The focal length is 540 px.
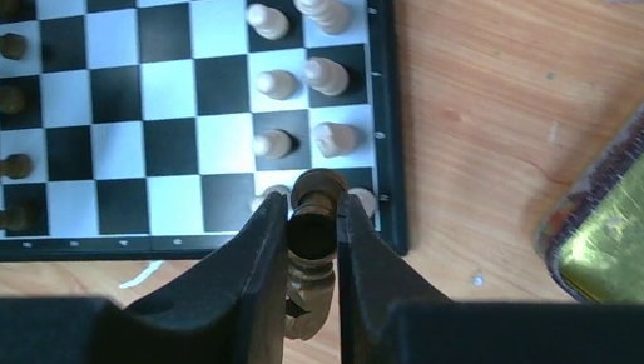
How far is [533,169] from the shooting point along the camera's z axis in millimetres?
271

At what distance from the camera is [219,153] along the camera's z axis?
0.291 metres

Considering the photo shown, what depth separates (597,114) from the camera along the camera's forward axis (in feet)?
0.859

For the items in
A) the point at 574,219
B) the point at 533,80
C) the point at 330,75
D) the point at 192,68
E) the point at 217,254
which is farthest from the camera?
the point at 192,68

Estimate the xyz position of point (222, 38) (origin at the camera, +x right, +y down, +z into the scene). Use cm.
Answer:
(-5.3, -7.7, 28.5)

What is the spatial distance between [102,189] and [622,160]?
264mm

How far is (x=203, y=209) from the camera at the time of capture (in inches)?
11.66

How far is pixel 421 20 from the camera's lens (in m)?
0.277

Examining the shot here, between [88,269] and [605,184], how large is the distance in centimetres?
28.6

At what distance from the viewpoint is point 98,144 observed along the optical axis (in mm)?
307

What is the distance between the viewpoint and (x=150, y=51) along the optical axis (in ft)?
0.967

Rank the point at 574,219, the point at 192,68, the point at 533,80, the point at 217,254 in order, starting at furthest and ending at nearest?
the point at 192,68
the point at 533,80
the point at 574,219
the point at 217,254

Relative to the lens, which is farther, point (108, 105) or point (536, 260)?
point (108, 105)

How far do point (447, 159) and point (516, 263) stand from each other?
0.063 meters

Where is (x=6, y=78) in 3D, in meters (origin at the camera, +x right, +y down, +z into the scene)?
(-0.186, -0.062, 0.317)

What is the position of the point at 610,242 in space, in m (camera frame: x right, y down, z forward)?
(0.143, 0.029, 0.265)

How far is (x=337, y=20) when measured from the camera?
259mm

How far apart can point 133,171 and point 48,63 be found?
8.3 cm

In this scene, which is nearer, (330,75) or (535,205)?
(330,75)

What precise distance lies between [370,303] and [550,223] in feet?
0.678

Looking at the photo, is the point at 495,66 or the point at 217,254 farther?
the point at 495,66

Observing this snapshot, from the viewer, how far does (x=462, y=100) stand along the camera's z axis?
0.905ft
